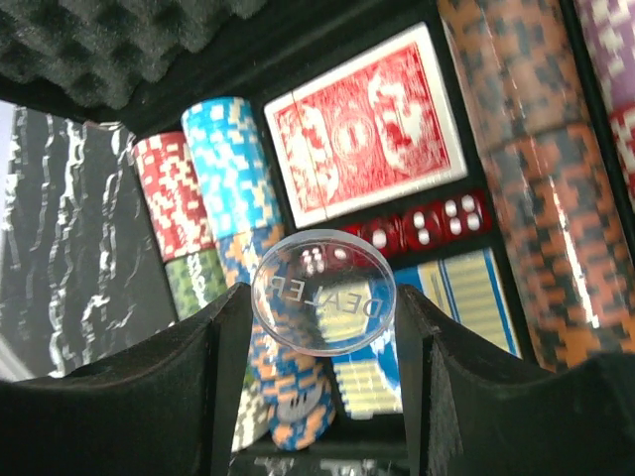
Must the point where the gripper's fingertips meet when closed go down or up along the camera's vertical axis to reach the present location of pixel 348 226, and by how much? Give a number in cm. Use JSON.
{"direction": "up", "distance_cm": 2.5}

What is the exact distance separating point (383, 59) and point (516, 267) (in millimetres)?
104

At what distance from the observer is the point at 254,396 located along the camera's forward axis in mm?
239

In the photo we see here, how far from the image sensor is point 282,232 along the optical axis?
225mm

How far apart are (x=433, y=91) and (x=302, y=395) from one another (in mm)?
155

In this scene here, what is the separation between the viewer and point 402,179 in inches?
7.37

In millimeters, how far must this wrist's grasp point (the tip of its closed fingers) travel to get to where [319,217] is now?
70

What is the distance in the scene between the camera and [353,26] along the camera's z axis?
0.18 m

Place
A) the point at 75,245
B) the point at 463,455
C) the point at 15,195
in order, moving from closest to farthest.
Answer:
the point at 463,455 < the point at 75,245 < the point at 15,195

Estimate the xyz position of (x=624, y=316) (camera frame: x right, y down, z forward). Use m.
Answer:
(0.101, 0.026, 0.133)

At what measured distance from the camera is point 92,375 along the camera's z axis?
0.231ft

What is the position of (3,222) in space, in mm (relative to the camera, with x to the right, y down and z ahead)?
(-318, -15, 455)

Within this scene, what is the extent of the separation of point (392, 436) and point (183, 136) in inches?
7.53

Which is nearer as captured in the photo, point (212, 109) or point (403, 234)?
point (403, 234)

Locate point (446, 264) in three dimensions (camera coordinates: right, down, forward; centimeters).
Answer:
(5.5, 1.1, 17.8)

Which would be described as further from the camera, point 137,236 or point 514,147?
point 137,236

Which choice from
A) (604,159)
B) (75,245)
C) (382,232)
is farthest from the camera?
(75,245)

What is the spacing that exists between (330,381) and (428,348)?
14.3cm

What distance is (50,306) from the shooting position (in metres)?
0.42

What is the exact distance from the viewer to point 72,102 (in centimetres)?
24.6

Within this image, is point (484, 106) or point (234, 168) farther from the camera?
point (234, 168)

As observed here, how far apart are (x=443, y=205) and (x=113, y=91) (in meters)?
0.19

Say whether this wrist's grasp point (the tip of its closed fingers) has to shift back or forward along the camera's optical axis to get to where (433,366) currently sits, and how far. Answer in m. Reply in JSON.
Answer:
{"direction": "back", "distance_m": 0.071}

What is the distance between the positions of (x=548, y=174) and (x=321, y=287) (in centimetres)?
8.3

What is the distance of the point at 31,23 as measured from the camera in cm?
19.3

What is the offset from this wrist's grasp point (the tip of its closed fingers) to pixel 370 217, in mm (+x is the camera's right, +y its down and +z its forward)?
(22, -28, 49)

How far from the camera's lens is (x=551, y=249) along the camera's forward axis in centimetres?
13.9
